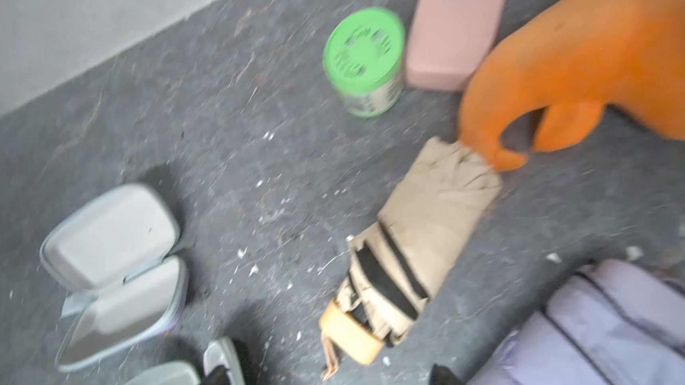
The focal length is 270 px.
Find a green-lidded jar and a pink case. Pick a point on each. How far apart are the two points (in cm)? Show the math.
Green-lidded jar: pixel (364, 61), depth ≈ 22.2 cm
Pink case: pixel (452, 32), depth ≈ 22.1 cm
Difference across the image ≈ 7.5 cm
Depth difference = 22.2 - 22.1 = 0.1 cm
Distance = sqrt(difference across the image^2 + depth difference^2) = sqrt(7.5^2 + 0.1^2) = 7.5 cm
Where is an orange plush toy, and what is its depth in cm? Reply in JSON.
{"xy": [588, 66], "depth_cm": 16.8}
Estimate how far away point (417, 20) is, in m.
0.232
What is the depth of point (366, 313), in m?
0.215
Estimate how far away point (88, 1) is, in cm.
36.3
